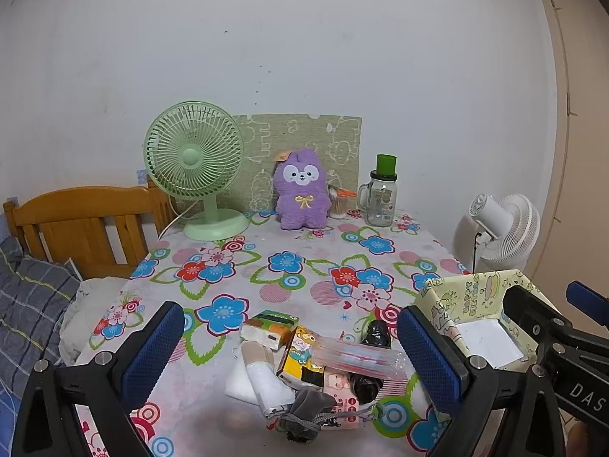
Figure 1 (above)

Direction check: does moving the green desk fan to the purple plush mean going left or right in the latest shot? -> Right.
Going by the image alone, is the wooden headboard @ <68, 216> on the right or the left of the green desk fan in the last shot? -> Left.
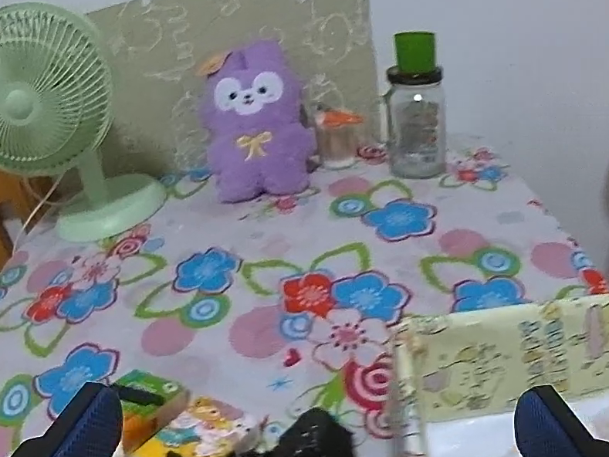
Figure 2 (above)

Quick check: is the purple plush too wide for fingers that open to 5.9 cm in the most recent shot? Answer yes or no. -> Yes.
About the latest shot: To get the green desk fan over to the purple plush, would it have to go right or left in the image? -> Right.
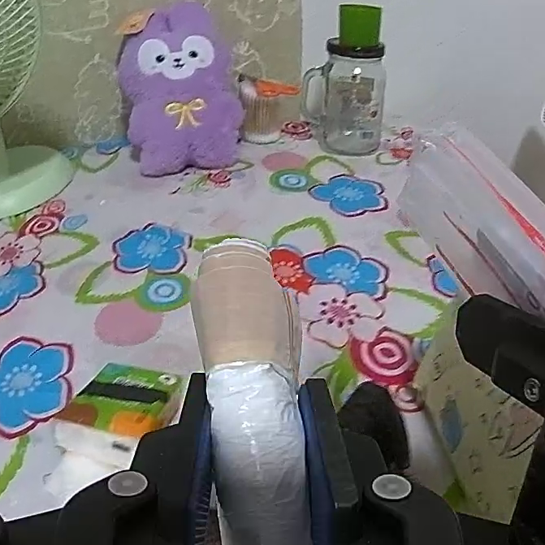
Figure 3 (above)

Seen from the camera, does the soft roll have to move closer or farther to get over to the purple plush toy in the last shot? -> Farther.
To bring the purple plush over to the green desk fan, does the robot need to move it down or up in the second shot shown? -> Up.
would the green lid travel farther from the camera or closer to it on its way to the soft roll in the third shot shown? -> Closer.
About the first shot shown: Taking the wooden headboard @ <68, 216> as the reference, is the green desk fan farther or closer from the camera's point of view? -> Closer.
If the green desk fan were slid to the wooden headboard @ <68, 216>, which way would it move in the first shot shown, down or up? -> Down.
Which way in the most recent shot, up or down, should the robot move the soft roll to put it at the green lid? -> Up.
